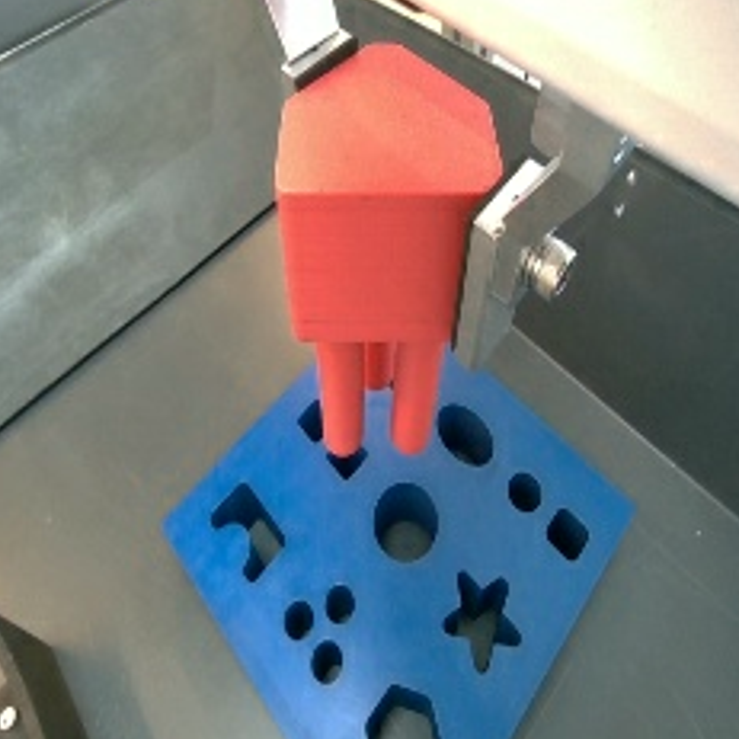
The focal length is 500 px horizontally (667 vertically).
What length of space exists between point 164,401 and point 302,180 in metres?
0.382

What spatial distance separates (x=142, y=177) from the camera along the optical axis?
0.502 m

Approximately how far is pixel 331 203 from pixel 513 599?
10.10 inches

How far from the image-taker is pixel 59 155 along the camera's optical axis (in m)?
0.472

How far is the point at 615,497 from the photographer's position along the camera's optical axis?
331mm

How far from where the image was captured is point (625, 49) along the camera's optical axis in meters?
0.064

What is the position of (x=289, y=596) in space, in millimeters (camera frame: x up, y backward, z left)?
(-108, -315, 50)

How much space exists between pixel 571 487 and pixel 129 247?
43.3 centimetres

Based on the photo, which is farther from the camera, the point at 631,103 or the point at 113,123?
the point at 113,123

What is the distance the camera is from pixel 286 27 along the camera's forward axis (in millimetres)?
124

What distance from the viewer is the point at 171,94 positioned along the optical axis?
1.704ft

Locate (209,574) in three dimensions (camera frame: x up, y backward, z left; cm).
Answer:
(-10.0, -32.5, 10.4)

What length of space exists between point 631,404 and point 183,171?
1.504 ft

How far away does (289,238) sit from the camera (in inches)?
4.54

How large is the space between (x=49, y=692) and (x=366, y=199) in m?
0.343

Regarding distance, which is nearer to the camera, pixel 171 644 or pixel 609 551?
pixel 609 551

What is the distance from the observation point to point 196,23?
54.0 centimetres

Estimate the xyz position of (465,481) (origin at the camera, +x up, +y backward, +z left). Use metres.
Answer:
(-0.058, -0.343, -0.066)

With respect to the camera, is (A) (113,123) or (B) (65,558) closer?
(B) (65,558)

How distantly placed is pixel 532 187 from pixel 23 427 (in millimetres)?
490

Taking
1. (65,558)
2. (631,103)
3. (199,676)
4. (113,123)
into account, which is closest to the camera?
(631,103)

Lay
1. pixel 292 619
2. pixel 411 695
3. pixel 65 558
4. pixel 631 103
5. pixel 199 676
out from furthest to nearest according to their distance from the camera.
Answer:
1. pixel 65 558
2. pixel 199 676
3. pixel 292 619
4. pixel 411 695
5. pixel 631 103

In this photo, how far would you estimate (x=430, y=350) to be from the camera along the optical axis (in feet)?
0.472
